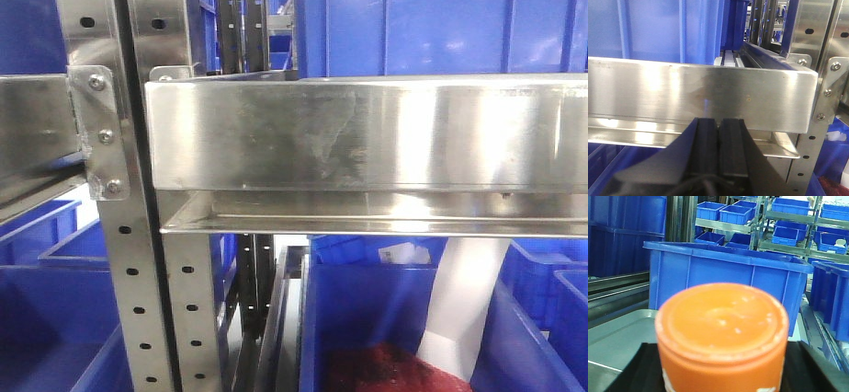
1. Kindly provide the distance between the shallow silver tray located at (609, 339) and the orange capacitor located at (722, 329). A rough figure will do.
419mm
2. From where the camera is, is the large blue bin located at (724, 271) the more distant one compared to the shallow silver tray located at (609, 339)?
yes
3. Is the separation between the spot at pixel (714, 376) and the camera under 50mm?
no
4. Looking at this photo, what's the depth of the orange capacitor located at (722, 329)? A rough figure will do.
81mm
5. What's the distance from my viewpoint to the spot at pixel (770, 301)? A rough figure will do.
94mm
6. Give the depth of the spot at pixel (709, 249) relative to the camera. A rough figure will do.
907mm
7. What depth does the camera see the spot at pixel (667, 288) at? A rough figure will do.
586mm
